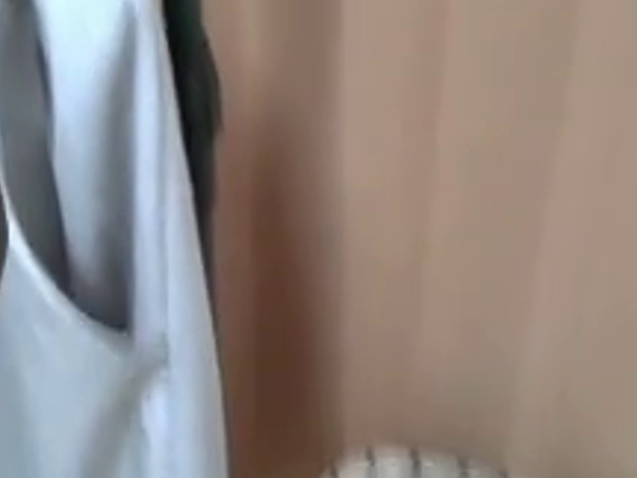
Operator: What's the camera's distance to the point at (434, 355) (cm)? Digits only.
Robot: 97.4
Operator: Please tell me the depth of the point at (514, 57) as seen from the camera. (in cm) Digits only.
Robot: 78.1
Operator: Which of the point at (373, 258) and the point at (302, 87) is at the front, depth-wise?
Robot: point at (302, 87)
Operator: The point at (358, 234) is how far from the camera (cm)? Digits only.
Robot: 85.2
Operator: Distance, the point at (514, 57) to the point at (373, 258) (cm)? Digits only.
Robot: 21.8
